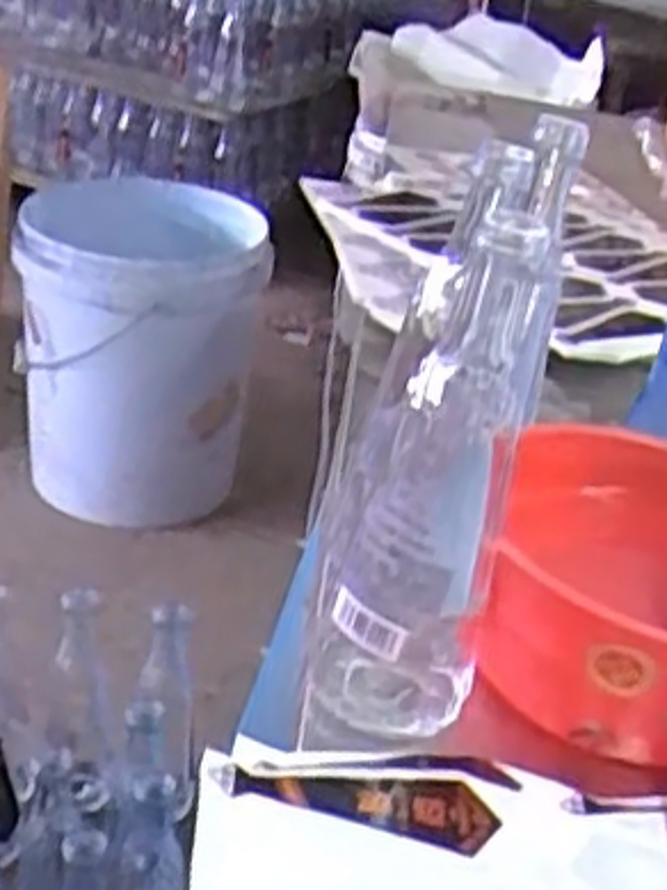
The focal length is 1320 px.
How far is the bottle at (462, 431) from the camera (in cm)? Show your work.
Endpoints: (546, 115), (401, 739)
Real span ~ 24.4 cm
Apparent span = sqrt((546 - 401)**2 + (739 - 115)**2) = 641 px
Depth = focal length * real span / apparent span = 1320 * 24.4 / 641 = 50.2 cm
